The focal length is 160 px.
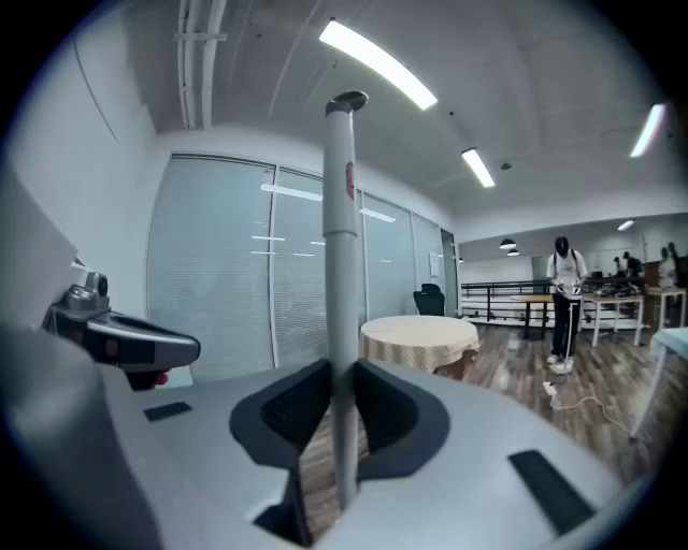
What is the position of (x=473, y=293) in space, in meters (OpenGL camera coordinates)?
(3.357, -0.417, -3.622)

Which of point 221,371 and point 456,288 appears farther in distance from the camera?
point 456,288

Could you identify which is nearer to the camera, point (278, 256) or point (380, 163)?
point (278, 256)

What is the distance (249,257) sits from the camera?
1283 millimetres

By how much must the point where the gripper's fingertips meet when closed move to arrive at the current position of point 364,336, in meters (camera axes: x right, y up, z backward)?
(0.156, -0.405, -1.109)

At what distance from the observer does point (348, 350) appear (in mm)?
100

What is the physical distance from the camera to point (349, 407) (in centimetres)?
9.9

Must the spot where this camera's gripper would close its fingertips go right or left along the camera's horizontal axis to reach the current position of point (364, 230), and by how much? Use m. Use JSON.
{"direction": "right", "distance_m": 0.246}

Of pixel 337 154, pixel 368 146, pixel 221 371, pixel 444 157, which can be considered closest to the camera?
pixel 337 154

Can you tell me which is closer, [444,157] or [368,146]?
[368,146]

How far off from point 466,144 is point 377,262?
107.72 inches

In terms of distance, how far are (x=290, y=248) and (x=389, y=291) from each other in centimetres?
138.2

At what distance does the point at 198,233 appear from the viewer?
1040 mm

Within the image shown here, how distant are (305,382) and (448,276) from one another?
4.023 metres

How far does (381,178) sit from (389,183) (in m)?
0.188

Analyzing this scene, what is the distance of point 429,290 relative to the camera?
6.584 feet

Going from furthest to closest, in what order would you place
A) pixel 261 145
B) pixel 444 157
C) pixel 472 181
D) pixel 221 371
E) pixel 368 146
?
1. pixel 472 181
2. pixel 444 157
3. pixel 368 146
4. pixel 261 145
5. pixel 221 371

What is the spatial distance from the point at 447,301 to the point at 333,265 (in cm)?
395.3

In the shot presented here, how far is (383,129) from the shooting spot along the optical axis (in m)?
1.994

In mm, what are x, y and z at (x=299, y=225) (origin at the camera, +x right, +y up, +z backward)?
(-457, 522, -1526)

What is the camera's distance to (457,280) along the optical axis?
3.549m

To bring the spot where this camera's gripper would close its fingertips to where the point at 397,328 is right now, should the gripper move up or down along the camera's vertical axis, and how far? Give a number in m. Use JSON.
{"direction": "down", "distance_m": 0.375}

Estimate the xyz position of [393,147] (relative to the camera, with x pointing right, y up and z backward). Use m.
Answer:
(0.855, 2.316, -2.368)

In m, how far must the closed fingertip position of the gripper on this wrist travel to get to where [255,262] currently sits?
1.444

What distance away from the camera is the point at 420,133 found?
6.536ft

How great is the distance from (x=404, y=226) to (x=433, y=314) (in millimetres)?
1398

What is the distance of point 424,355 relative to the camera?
870 mm
